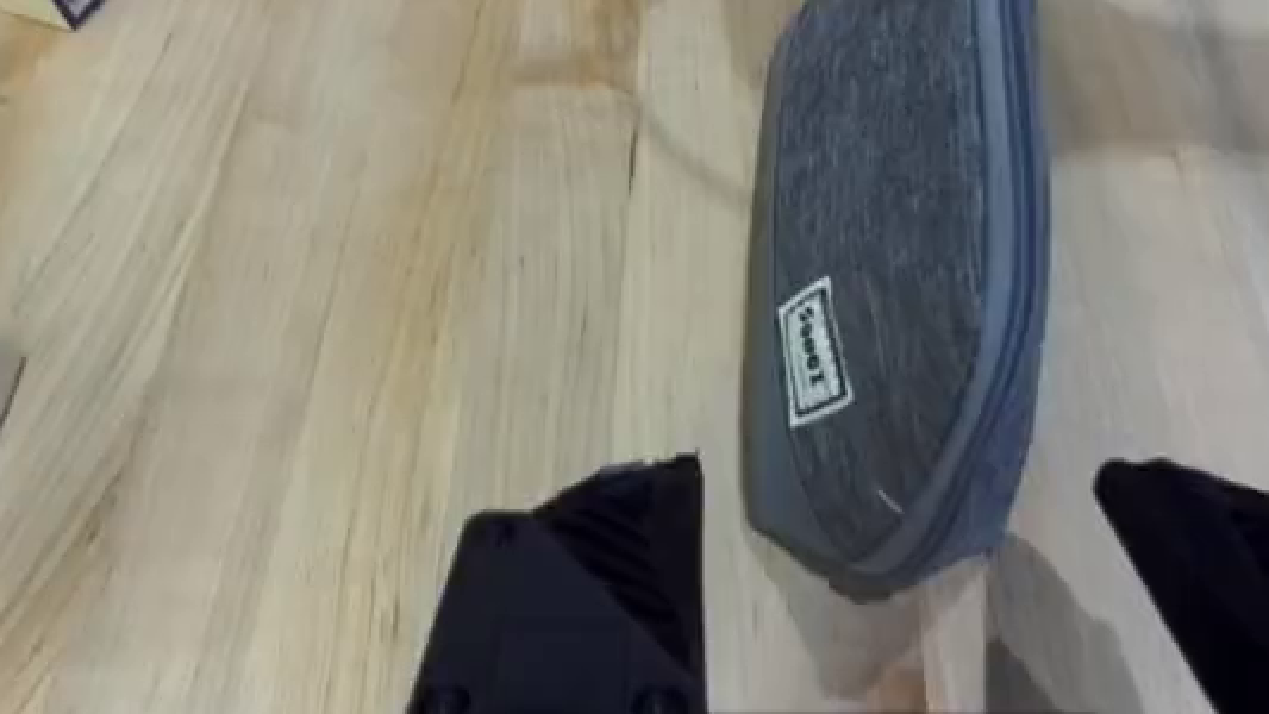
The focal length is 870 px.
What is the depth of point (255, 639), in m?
0.229
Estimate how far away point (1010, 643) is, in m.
0.248
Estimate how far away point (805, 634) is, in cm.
24.3
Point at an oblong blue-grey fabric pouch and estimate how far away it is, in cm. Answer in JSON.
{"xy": [896, 301], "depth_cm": 21.2}
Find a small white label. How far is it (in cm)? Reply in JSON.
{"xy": [805, 317], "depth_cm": 23.9}
